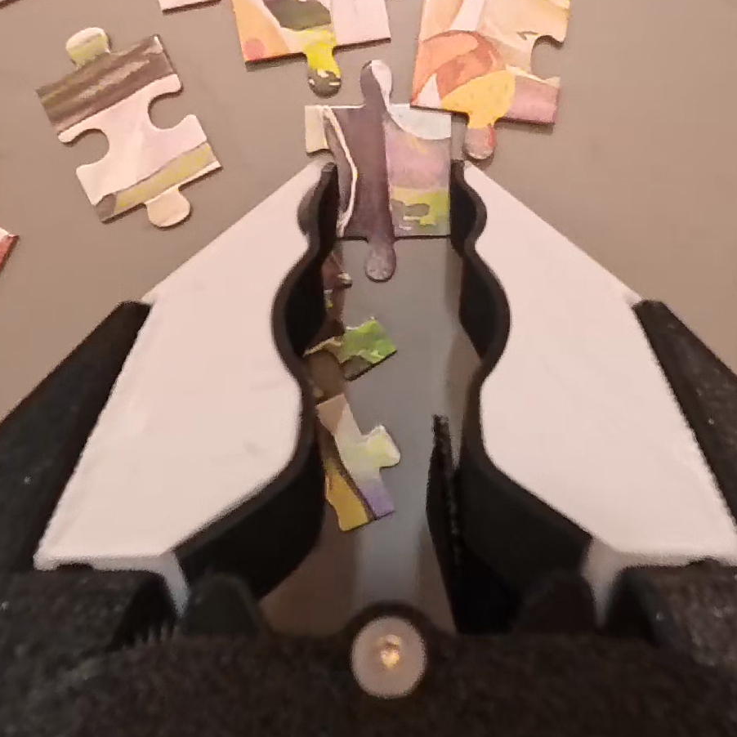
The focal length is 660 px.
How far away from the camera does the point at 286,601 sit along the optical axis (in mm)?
175

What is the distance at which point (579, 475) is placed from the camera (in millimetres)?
73

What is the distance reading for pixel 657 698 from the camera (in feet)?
0.178

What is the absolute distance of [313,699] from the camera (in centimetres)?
5.5

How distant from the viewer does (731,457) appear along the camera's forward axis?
73 millimetres

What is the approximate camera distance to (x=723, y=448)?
74 mm

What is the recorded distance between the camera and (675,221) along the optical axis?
0.150 meters
